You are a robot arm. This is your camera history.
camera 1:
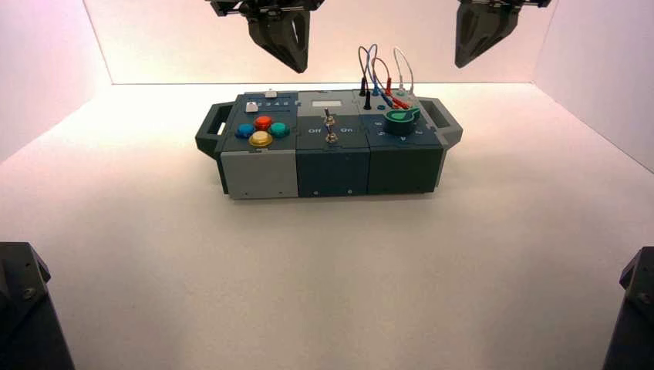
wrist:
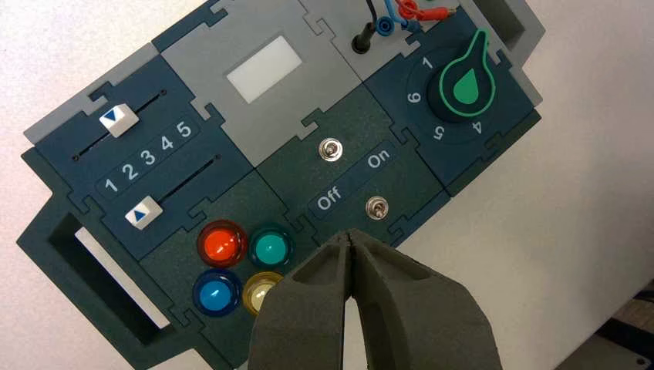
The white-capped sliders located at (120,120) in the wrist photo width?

18 millimeters

